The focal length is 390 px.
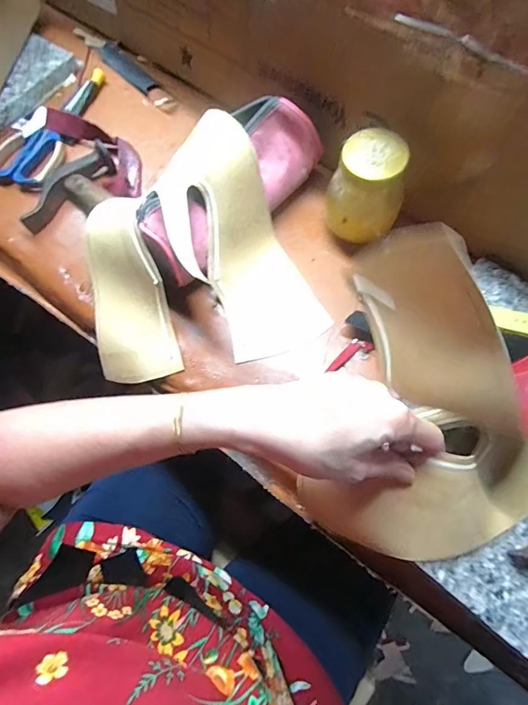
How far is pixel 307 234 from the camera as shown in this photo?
0.406 m

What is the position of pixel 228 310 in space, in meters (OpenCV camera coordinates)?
(-0.035, -0.041, 0.377)

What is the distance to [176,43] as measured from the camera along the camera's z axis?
45.0 cm

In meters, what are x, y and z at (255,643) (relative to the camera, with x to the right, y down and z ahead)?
(-0.008, 0.274, 0.364)

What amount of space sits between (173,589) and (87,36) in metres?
0.667

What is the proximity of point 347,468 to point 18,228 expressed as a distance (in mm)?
423

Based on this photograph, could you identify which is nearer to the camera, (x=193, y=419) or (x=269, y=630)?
(x=193, y=419)

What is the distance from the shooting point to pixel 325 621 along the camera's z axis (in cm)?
47.0

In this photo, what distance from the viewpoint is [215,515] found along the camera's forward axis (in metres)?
0.518

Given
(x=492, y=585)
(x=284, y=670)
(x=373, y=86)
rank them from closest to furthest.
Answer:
(x=492, y=585) < (x=373, y=86) < (x=284, y=670)

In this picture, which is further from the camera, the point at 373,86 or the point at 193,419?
the point at 373,86

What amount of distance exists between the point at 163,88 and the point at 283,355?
0.382m

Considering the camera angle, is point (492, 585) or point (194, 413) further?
point (492, 585)

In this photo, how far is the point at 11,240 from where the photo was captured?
1.377 feet

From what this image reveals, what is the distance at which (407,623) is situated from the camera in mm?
801

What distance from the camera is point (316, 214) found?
0.414 meters

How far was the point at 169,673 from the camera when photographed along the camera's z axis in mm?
240

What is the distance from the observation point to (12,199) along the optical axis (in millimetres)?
440

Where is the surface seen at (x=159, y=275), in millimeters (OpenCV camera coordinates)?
(-95, -70, 351)

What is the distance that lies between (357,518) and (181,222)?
0.936ft

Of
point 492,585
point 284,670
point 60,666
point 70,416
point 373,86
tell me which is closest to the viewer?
point 60,666

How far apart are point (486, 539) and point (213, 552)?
1.129 feet

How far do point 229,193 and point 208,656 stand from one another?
15.12 inches
